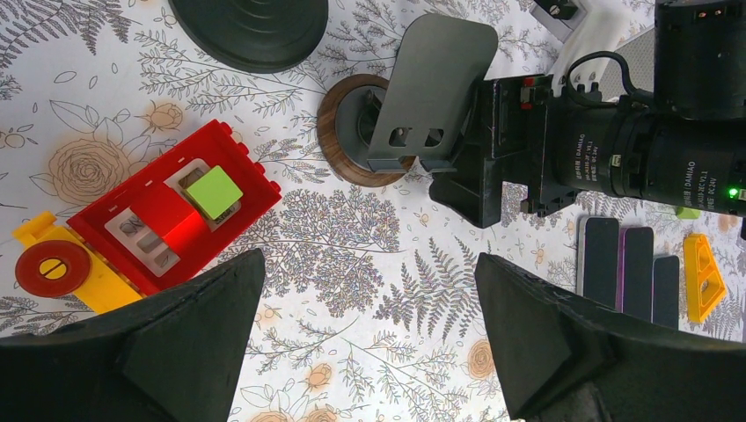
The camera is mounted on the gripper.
The glossy black smartphone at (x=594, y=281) is fixed in place; which horizontal direction should the floral table cover at (x=369, y=346) be shifted to reach it? right
Seen from the wrist camera, is moving the green block at (x=213, y=192) toward the grey holder at (x=413, y=113) a move to the right or to the left? right
In camera depth, does carrying the glossy black smartphone to the green block at (x=213, y=192) take it farther from the lens or closer to the lens? closer
Is the green block at (x=213, y=192) too wide to fit between the fingers when they open to 10 mm? (Y/N) Y
Which direction in the image, down or up, should the grey holder at (x=413, y=113) be moved toward the floral table cover at (x=369, y=346)? down
For the glossy black smartphone to reach the grey holder at (x=413, y=113), which depth direction relative to the camera is needed: farther or closer? closer
